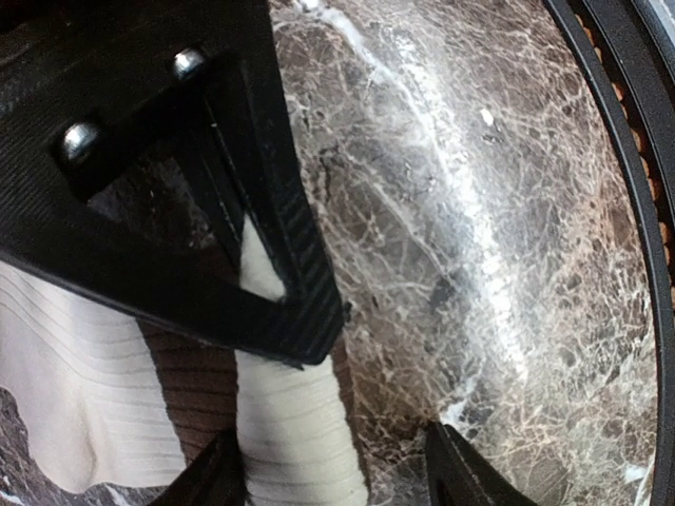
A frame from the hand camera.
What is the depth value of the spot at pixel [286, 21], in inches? I'd estimate 3.7 inches.
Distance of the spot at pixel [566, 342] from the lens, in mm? The depth is 90 millimetres.
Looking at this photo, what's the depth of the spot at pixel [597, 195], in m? The camera is 0.088 metres from the spot at pixel [597, 195].
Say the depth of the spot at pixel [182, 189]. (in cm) That's 9.9 centimetres.
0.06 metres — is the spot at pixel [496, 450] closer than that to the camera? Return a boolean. false
